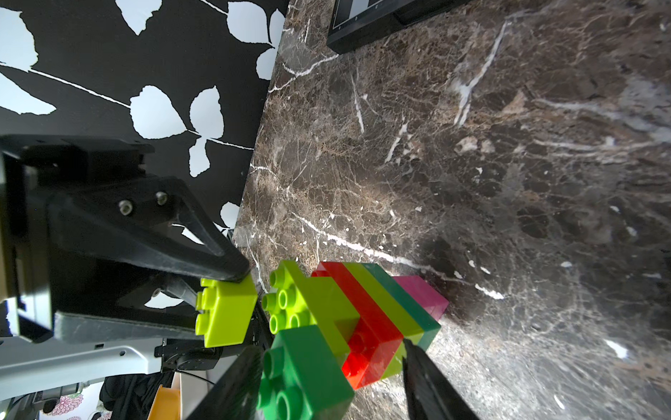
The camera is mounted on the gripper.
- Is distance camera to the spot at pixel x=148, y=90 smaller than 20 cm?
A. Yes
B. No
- B. No
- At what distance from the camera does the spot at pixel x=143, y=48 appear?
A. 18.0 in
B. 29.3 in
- A. 18.0 in
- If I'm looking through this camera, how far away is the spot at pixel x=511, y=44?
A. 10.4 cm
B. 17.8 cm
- B. 17.8 cm
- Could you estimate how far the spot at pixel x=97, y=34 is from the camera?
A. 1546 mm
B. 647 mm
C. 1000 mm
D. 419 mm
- D. 419 mm
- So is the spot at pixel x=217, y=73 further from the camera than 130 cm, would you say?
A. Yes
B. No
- B. No
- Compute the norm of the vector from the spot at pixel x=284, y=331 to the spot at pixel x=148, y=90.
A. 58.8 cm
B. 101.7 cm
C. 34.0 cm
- A. 58.8 cm
